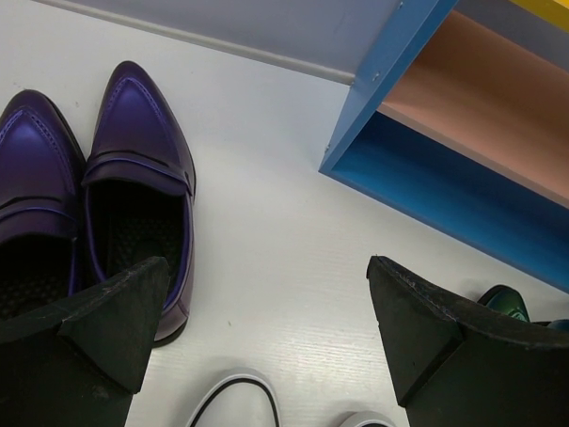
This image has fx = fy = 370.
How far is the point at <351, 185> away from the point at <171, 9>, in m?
I'd say 0.322 metres.
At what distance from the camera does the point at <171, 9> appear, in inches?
I'd estimate 18.6 inches.
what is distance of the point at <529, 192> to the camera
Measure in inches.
21.7 inches or so.
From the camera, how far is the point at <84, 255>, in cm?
Approximately 27.6 centimetres.
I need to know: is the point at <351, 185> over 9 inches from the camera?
Yes.
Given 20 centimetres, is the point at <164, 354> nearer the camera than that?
No.
